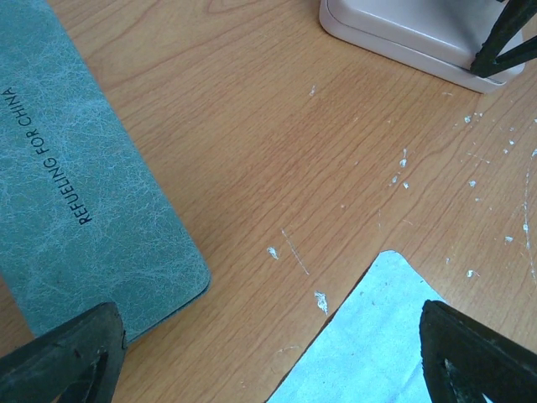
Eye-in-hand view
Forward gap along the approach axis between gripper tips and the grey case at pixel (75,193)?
4.8 centimetres
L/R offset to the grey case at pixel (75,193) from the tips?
left 7.8 centimetres
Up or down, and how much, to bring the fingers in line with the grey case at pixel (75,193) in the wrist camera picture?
up 2.0 centimetres
